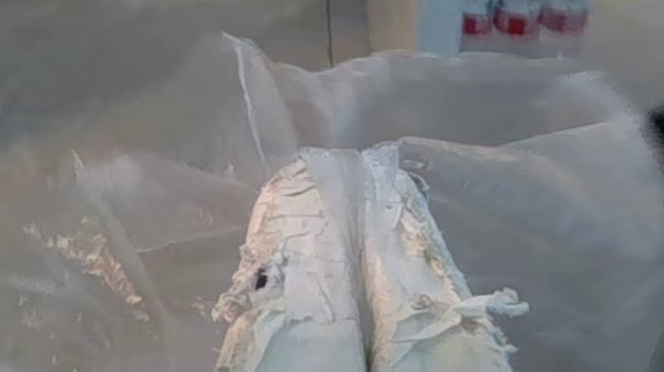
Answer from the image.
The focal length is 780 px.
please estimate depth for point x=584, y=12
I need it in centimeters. 110.6 cm.
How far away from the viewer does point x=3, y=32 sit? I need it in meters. Maybe 1.241 m.
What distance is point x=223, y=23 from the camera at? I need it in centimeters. Depth: 124.5 cm.
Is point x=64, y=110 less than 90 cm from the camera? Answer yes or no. no
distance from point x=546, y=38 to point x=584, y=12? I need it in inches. Just about 2.3 in.
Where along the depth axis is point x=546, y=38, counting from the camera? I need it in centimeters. I'd estimate 113.0 cm.
